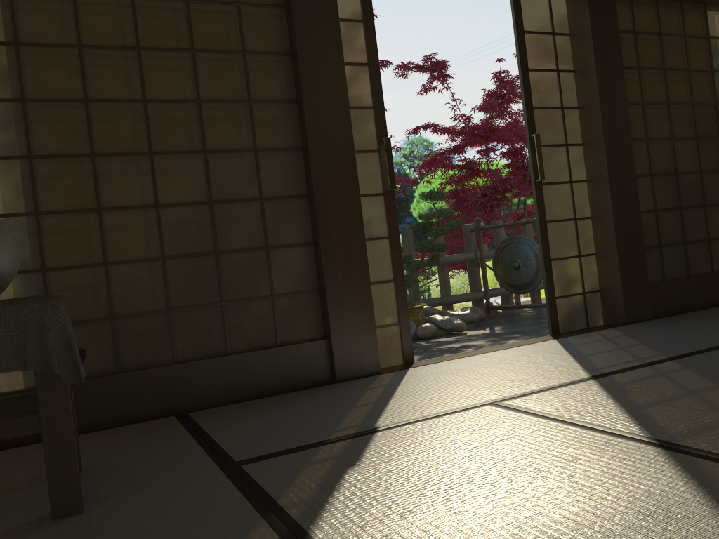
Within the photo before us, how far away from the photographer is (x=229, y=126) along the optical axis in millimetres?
3114

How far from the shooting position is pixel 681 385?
2.27 m

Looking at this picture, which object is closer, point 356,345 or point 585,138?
point 356,345

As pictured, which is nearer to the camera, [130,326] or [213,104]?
[130,326]

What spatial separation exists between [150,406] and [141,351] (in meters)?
0.26

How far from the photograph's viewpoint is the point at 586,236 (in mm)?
4207

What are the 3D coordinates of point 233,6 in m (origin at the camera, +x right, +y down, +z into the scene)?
(-0.64, -1.33, 3.15)

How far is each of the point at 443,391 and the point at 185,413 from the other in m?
1.18

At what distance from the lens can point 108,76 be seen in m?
2.89

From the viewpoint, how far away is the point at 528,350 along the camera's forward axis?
345cm

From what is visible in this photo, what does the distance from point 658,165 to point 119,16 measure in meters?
3.56

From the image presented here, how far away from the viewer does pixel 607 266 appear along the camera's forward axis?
4.13 metres

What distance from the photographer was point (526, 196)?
8.11 m

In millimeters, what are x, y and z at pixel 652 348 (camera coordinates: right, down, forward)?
(1448, 390, 3076)

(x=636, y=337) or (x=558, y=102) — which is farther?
(x=558, y=102)

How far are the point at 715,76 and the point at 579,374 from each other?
3.25 meters

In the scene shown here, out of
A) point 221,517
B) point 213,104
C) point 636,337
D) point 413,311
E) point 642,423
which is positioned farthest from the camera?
point 413,311

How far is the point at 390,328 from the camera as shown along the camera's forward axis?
3.56 metres

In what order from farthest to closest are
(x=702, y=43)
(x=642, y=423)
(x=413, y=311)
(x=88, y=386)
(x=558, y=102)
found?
(x=413, y=311)
(x=702, y=43)
(x=558, y=102)
(x=88, y=386)
(x=642, y=423)

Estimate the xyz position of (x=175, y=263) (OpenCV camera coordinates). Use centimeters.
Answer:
(-88, -3, 297)

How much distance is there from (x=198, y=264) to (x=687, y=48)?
3.86 meters

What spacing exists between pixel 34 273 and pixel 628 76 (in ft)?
12.7

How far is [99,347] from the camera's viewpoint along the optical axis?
9.24 ft
